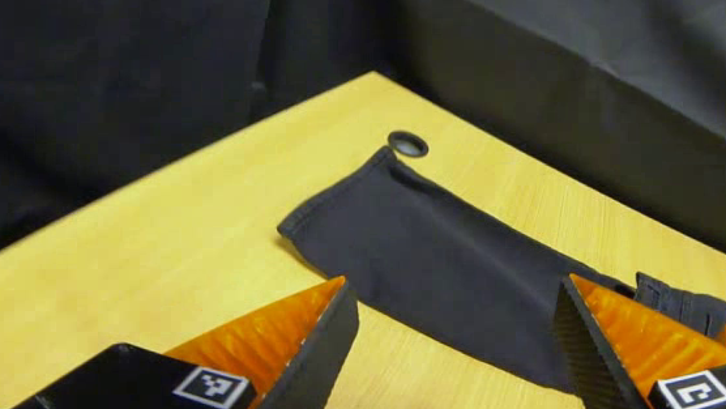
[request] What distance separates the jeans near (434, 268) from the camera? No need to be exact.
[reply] Approximately 0.36 metres.
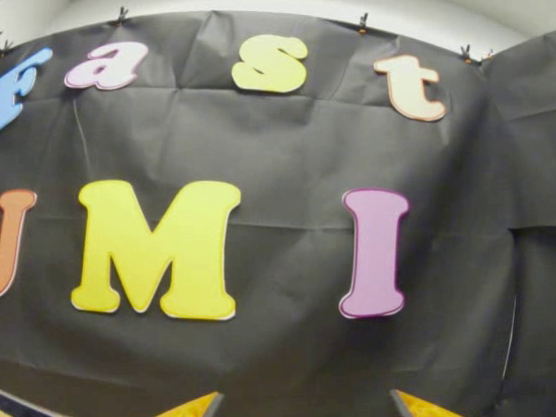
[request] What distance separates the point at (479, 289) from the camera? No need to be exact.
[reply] Approximately 0.71 metres.
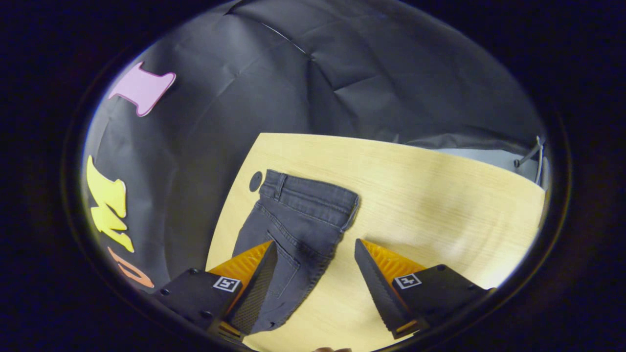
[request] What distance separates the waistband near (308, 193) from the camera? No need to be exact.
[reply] Approximately 0.23 metres.
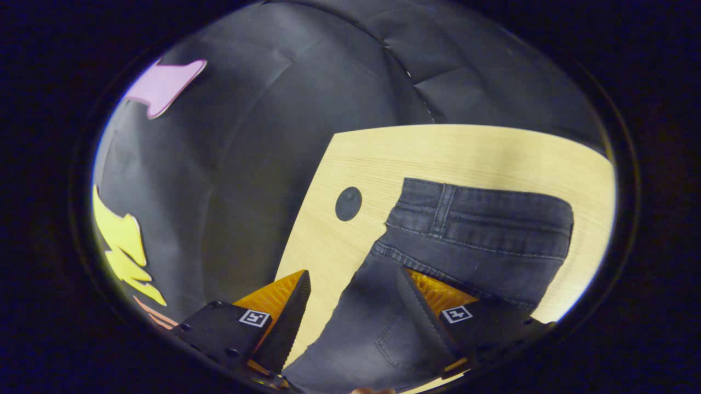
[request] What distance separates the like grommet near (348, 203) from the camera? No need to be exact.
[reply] Approximately 0.27 metres.
